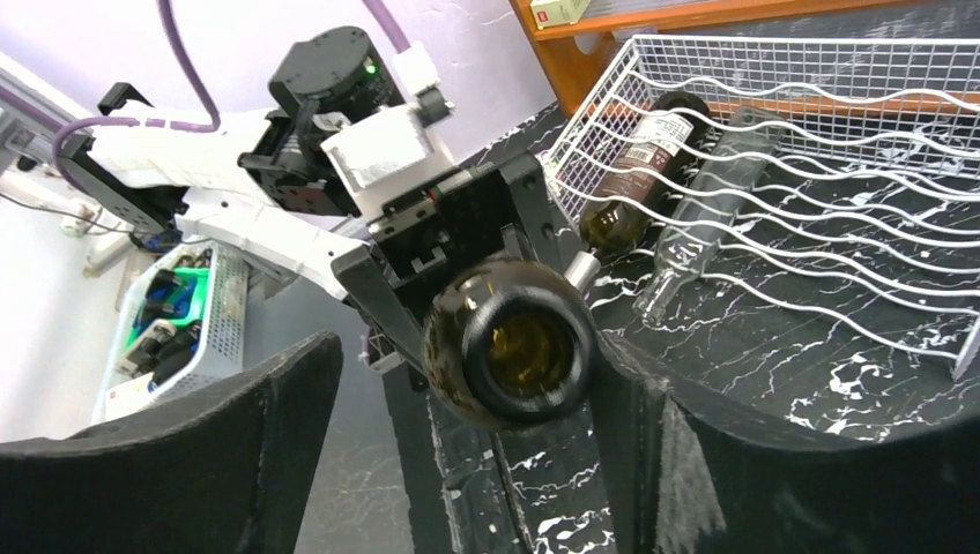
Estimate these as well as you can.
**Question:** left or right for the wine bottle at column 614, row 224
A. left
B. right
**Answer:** B.

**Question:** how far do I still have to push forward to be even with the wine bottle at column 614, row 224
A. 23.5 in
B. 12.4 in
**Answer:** B.

